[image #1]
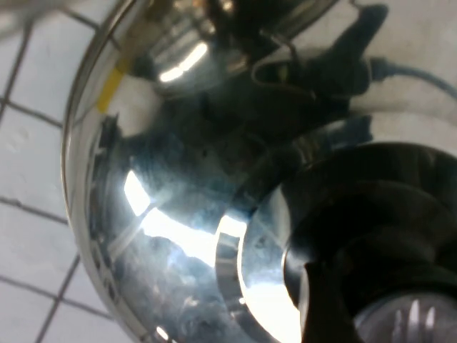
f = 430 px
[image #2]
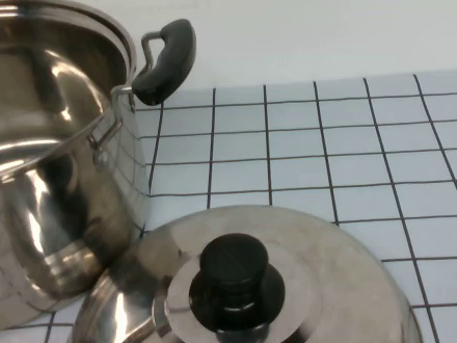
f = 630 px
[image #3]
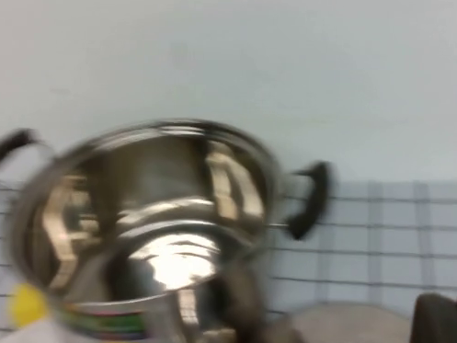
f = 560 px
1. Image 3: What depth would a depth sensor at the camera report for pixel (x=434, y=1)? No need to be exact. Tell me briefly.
Looking through the camera, pixel (x=434, y=1) is about 50 cm away.
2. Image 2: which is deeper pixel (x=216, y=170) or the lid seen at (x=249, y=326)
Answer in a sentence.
For pixel (x=216, y=170) versus the lid seen at (x=249, y=326), the deeper object is pixel (x=216, y=170).
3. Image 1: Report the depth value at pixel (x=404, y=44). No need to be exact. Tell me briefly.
Looking through the camera, pixel (x=404, y=44) is about 13 cm away.
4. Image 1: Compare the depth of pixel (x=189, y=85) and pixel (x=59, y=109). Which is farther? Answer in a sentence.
Between pixel (x=189, y=85) and pixel (x=59, y=109), the more distant from the lens is pixel (x=59, y=109).
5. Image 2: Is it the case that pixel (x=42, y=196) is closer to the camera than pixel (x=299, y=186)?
Yes.
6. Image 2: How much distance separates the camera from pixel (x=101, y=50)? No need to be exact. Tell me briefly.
The distance from the camera to pixel (x=101, y=50) is 47 cm.
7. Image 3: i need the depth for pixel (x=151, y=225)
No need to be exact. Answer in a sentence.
The estimated depth of pixel (x=151, y=225) from the camera is 59 cm.
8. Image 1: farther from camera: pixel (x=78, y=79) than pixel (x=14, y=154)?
No.
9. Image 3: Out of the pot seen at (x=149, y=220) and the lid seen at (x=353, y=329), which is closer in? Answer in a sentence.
When the pot seen at (x=149, y=220) and the lid seen at (x=353, y=329) are compared by distance to the camera, the closer is the lid.
